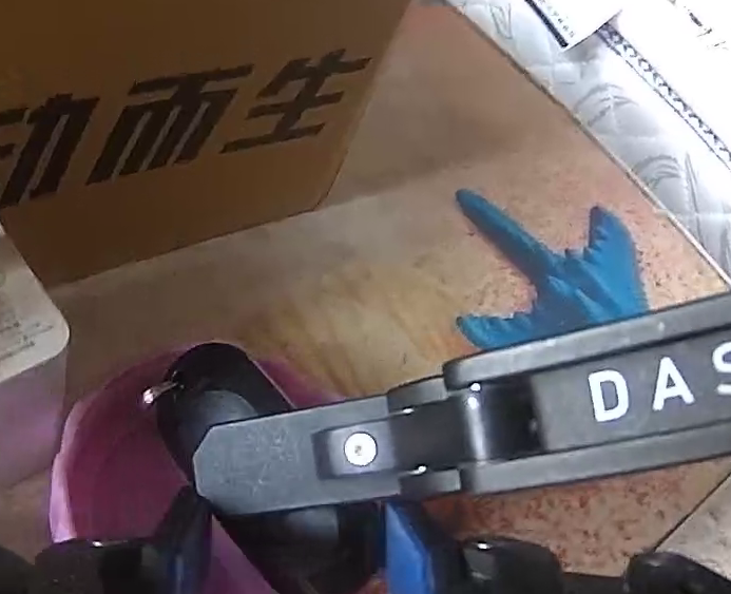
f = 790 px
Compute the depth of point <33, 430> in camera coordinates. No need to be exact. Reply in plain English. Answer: Point <33, 430> lies at roughly 16 cm from the camera.
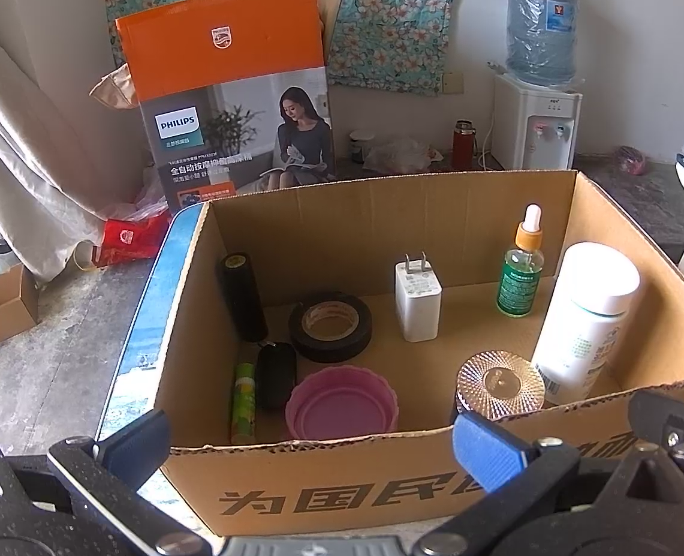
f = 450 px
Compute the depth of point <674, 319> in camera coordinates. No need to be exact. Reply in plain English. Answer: Point <674, 319> lies at roughly 24 cm from the camera.
